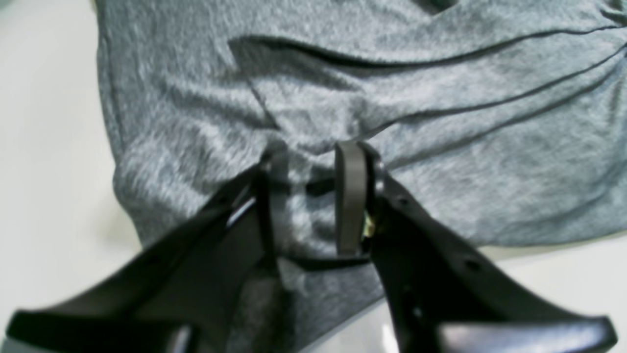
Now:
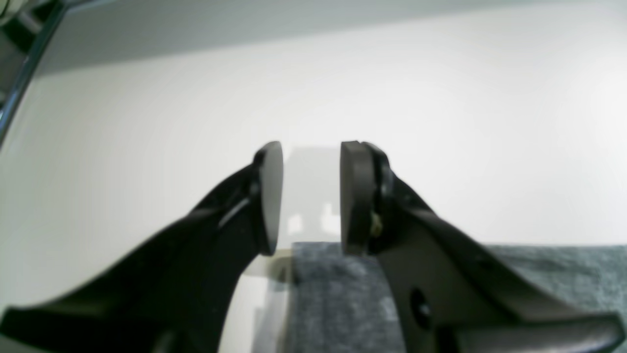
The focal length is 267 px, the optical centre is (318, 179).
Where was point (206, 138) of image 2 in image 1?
out of view
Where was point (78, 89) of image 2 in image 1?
out of view
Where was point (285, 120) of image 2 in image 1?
out of view
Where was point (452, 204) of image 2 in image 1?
[82, 102]
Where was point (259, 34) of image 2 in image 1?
out of view
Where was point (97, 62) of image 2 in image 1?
out of view
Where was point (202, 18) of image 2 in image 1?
out of view
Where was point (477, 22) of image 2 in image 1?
out of view
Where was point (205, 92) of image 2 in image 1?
out of view
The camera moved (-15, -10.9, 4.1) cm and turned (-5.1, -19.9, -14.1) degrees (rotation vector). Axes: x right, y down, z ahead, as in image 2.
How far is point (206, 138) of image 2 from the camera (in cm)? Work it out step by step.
In image 1: out of view, so can't triangulate
Depth by eye ≈ 22.6 cm
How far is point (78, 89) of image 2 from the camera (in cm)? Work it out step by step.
In image 1: out of view, so can't triangulate
Depth by eye ≈ 29.5 cm
